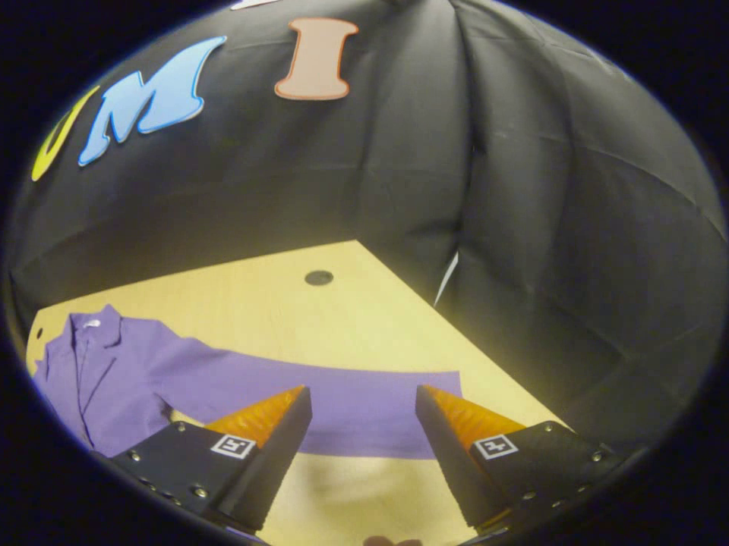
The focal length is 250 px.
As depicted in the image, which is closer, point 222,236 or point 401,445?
point 401,445

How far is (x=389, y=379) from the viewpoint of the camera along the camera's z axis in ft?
0.784

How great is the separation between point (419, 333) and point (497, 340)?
32.6 cm

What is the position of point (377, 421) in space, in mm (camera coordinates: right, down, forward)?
(11, 160, 193)

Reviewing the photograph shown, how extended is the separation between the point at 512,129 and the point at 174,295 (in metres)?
0.795

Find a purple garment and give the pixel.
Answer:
(111, 379)

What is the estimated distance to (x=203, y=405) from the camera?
185 mm

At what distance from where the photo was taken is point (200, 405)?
184 mm

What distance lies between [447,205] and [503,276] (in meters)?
0.250

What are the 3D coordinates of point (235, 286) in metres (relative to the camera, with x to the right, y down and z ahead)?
(-0.239, 0.026, 0.406)

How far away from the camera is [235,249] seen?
508 millimetres

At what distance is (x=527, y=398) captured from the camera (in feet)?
0.645

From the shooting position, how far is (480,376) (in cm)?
23.5

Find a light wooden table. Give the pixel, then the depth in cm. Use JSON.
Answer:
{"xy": [307, 318], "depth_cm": 33.4}

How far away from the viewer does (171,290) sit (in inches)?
14.97

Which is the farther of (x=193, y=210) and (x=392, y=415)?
(x=193, y=210)

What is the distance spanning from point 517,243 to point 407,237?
0.282 meters

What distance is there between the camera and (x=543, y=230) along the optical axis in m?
0.380

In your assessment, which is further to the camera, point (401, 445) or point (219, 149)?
point (219, 149)
